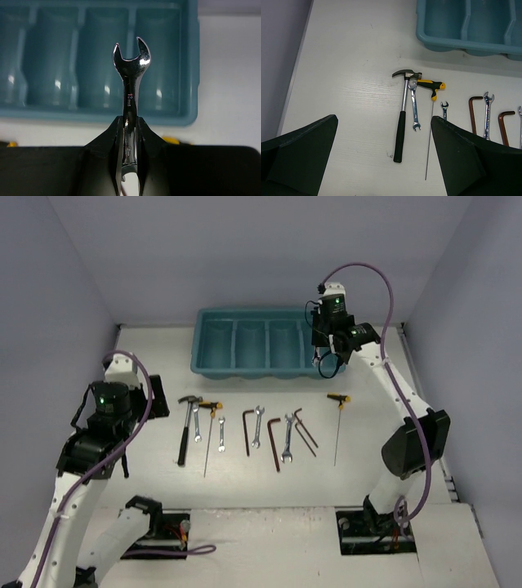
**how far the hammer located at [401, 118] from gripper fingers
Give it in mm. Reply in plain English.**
Distance from the fingertips to the hammer located at [401, 118]: 261 millimeters.

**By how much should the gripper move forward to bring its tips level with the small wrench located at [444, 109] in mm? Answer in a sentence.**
The gripper's remaining advance to be level with the small wrench located at [444, 109] is 171 millimeters.

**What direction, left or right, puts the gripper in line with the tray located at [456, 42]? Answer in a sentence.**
The tray located at [456, 42] lies to the gripper's right.

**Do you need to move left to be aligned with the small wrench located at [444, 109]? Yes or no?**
no

